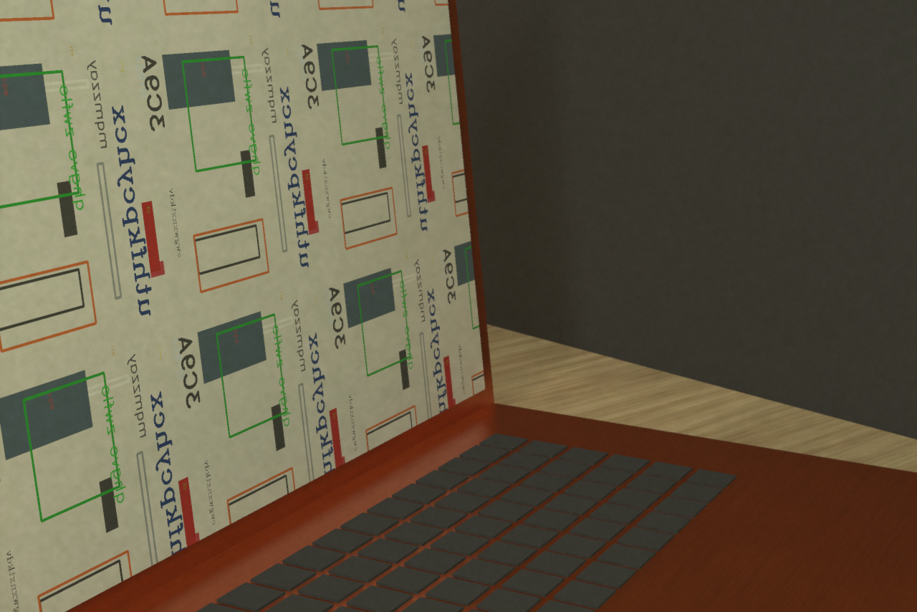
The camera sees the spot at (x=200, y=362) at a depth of 52.2 cm.
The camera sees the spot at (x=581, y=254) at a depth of 85.9 cm.
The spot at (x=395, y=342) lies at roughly 63.9 cm from the camera.
